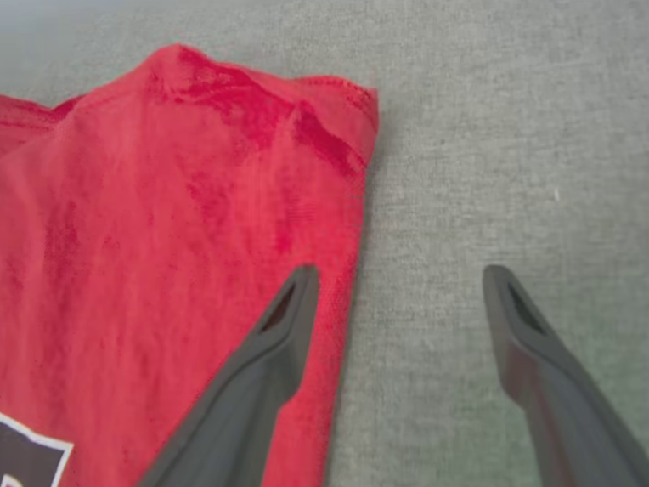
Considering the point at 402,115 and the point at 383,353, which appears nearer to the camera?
the point at 383,353

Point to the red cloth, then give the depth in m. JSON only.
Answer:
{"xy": [109, 250], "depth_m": 0.180}

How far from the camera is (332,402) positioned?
0.14 metres

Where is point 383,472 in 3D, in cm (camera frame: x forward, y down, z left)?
(12.4, 7.1, -1.8)

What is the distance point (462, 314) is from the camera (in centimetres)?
13.0

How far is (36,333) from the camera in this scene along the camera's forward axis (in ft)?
0.58

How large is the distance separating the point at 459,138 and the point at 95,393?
0.540ft

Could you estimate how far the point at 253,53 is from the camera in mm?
210

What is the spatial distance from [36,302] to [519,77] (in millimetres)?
212

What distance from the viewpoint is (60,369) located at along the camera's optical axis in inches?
6.73

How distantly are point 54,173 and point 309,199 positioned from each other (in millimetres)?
121

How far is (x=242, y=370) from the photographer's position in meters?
0.08

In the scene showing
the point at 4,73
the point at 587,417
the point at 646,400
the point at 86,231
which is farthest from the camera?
the point at 4,73

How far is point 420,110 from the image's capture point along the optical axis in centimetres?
16.3

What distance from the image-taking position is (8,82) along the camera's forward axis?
0.28m

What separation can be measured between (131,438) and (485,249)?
5.44 inches

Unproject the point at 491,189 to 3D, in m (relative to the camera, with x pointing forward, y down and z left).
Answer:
(0.141, -0.020, -0.059)

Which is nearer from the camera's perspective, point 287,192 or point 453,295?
point 453,295
